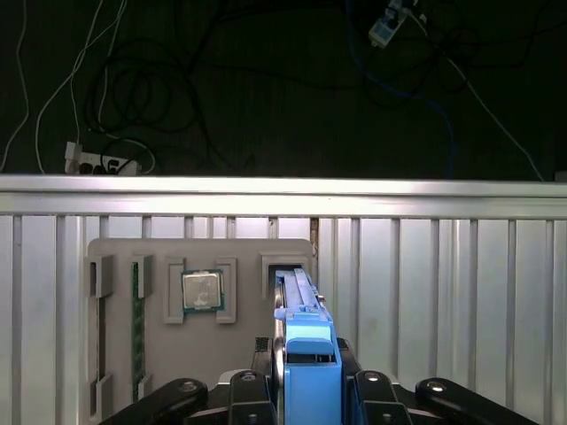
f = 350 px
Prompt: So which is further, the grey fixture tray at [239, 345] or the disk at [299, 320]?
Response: The grey fixture tray.

